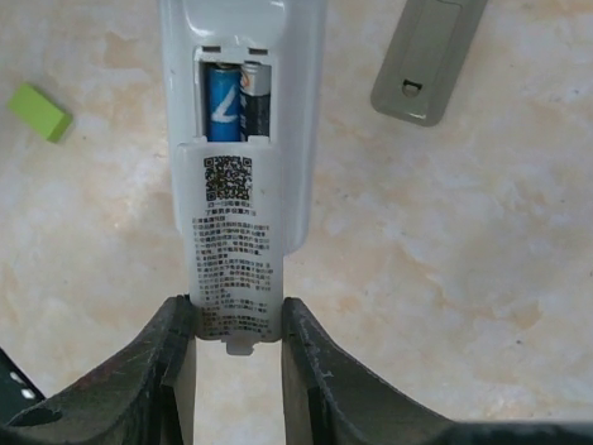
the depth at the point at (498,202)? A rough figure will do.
367 mm

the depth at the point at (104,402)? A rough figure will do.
76 mm

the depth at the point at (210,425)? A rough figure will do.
384 mm

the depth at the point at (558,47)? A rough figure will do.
370 mm

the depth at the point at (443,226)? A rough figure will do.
371 mm

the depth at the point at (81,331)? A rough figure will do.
407 mm

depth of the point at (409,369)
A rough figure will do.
366 mm

